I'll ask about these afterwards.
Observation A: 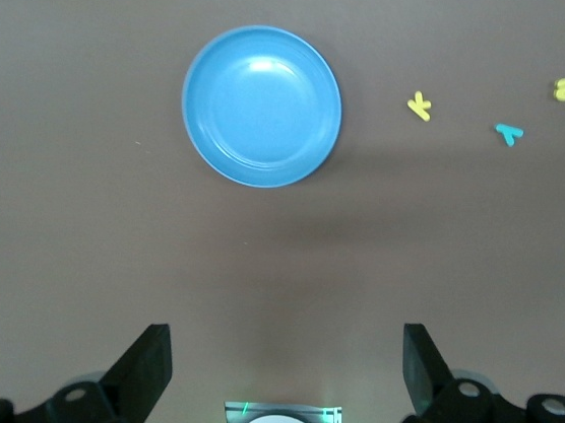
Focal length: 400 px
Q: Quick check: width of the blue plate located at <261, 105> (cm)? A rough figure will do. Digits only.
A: 20
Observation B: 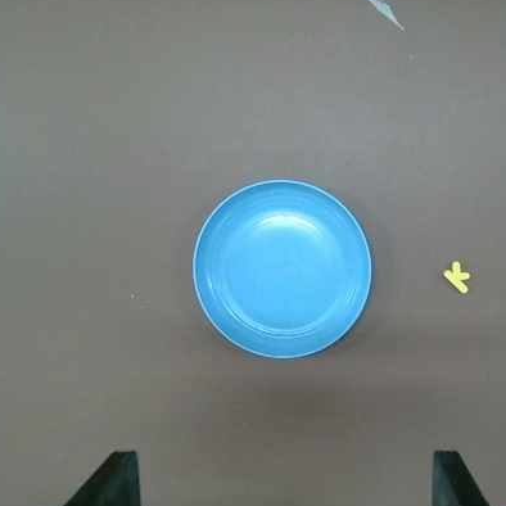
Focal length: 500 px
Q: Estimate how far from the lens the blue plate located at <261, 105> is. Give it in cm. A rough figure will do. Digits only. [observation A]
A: 50
